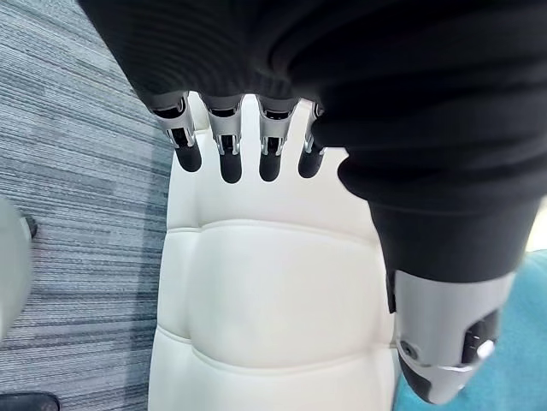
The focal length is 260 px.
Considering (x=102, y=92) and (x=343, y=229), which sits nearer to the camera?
(x=343, y=229)

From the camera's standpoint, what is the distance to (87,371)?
0.477 meters

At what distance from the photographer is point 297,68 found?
2.35 inches

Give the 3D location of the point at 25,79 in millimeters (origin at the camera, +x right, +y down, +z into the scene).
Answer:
(-469, -247, 467)

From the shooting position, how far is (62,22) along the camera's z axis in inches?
20.17

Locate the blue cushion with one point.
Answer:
[505,342]

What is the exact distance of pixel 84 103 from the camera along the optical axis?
20.52 inches

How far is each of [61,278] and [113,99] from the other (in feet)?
1.225

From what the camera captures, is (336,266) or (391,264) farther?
(336,266)

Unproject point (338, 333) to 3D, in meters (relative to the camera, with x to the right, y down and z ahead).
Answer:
(0.078, 0.163, 0.354)

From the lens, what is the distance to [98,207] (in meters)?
0.519

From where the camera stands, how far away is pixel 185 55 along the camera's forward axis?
0.070 m

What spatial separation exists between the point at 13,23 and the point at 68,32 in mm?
88

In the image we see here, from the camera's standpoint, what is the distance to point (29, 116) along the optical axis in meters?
0.466

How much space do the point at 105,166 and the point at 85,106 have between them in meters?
0.124

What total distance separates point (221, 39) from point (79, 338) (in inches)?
23.93

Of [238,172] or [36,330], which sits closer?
[238,172]

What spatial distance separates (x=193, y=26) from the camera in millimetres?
60
